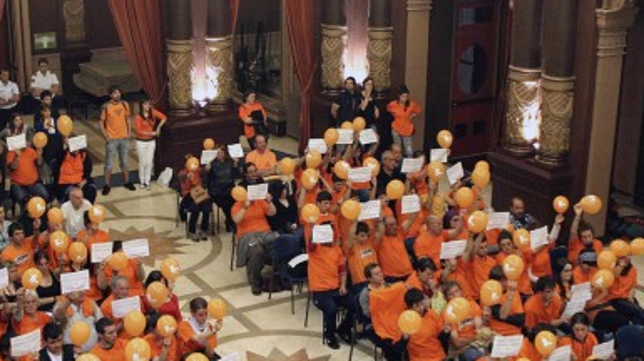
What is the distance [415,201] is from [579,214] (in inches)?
71.8

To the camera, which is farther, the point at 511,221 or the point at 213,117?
the point at 213,117

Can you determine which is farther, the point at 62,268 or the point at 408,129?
the point at 408,129

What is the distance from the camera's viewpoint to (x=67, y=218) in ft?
44.4

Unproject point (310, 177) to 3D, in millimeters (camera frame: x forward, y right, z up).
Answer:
(13478, -138, 29)

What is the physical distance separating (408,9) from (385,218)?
6.59 meters

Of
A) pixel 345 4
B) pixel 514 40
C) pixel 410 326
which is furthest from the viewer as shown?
pixel 345 4

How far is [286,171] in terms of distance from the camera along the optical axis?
1411 cm

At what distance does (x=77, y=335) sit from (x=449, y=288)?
364 cm

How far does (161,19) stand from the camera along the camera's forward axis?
1792 cm

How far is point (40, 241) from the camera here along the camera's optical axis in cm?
1219

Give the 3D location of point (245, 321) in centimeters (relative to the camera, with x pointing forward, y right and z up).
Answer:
(1314, -88, -162)

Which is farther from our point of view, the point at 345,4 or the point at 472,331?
the point at 345,4

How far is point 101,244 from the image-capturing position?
38.9 ft

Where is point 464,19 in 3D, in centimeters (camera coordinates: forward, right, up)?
(1892, 231, 263)

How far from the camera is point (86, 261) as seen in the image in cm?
1231

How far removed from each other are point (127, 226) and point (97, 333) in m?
6.01

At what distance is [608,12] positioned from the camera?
14.7 metres

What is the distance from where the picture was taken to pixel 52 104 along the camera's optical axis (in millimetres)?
18056

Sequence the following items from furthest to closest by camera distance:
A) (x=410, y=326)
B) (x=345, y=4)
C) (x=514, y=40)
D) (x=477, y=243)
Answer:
(x=345, y=4) > (x=514, y=40) > (x=477, y=243) > (x=410, y=326)

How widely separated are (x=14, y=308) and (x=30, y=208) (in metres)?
2.54

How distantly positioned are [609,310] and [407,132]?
20.8ft

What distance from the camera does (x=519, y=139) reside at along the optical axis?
52.8 ft
